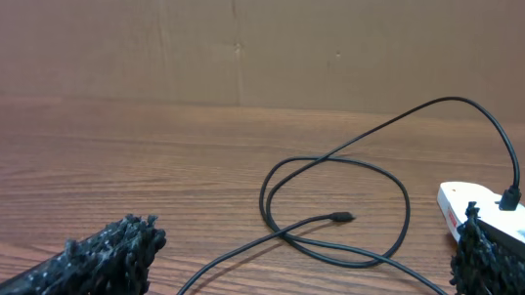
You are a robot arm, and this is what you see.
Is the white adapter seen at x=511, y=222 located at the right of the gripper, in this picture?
yep
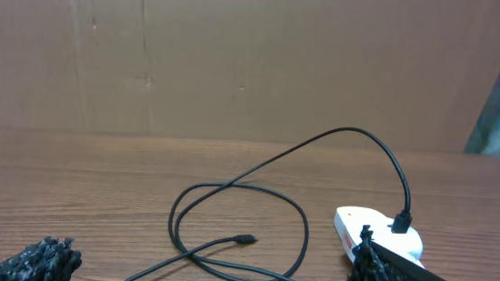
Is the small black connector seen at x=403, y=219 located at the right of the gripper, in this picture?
yep
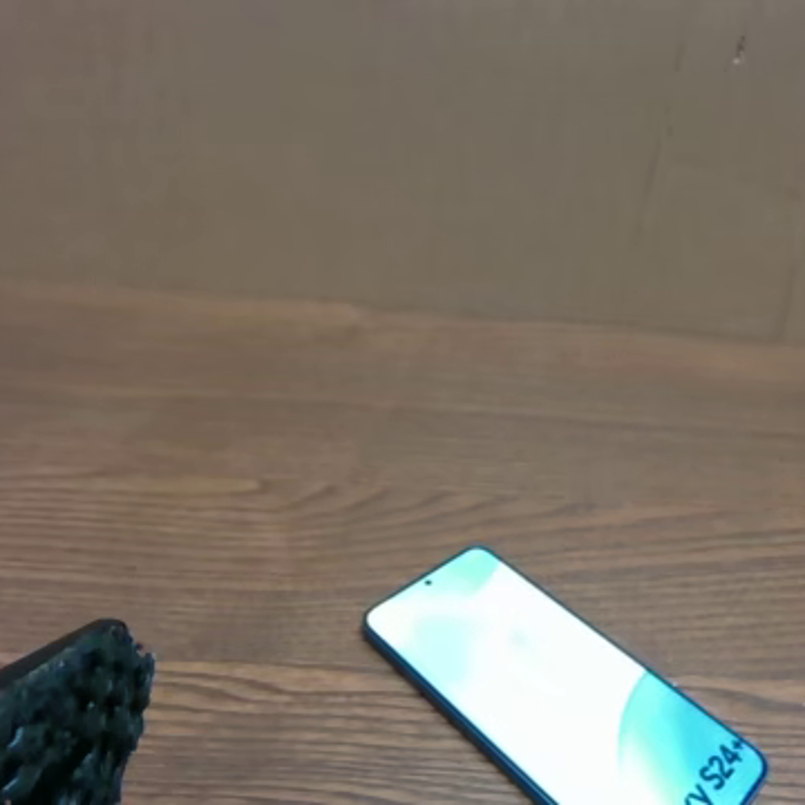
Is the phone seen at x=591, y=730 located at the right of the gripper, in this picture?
yep
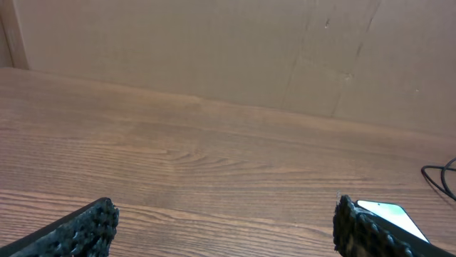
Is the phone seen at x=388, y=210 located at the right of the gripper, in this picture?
yep
